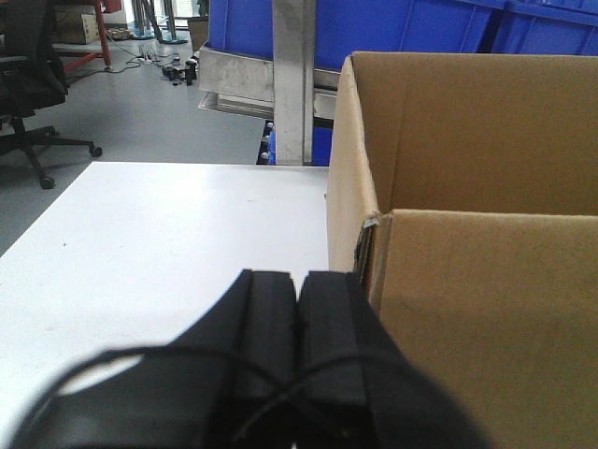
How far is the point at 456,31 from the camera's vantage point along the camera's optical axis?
71.7 cm

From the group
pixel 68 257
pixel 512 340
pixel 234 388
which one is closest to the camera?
pixel 234 388

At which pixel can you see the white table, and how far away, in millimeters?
[169, 243], 590 millimeters

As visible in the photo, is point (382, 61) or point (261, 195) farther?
point (261, 195)

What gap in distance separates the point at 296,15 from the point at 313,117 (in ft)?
0.520

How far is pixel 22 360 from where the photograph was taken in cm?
42.8

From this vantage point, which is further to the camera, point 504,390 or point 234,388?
point 504,390

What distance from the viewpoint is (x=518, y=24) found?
699mm

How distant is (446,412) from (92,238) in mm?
599

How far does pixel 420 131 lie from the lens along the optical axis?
1.484ft

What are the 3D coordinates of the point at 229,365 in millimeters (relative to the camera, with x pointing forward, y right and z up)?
(71, -9, -25)

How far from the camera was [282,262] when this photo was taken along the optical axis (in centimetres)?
56.0

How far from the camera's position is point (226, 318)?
88mm

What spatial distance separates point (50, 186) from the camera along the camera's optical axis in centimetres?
208.6

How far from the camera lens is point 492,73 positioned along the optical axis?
42.0cm

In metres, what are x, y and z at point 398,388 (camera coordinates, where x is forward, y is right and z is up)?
(0.067, 0.016, -0.027)

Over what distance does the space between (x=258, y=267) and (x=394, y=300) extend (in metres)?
0.367

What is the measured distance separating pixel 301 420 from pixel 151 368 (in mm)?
24

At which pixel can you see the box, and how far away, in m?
(467, 282), 0.187 m
